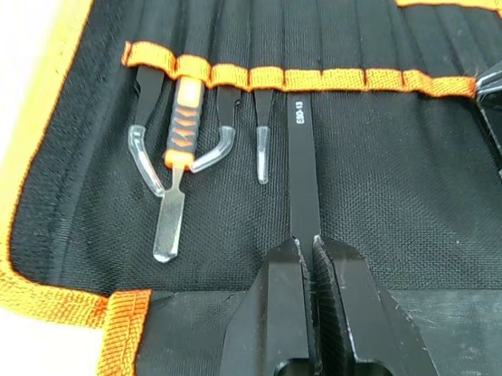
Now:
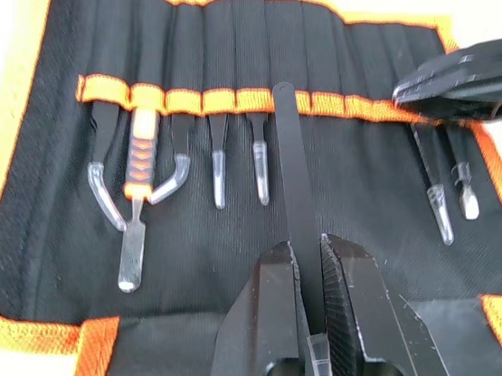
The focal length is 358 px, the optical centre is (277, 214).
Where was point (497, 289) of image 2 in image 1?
out of view
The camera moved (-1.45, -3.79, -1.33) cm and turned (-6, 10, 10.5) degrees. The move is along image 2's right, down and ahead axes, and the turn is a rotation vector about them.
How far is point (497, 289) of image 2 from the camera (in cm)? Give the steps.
Match in image 1: out of view, so can't triangulate
Estimated depth ~ 15.3 cm
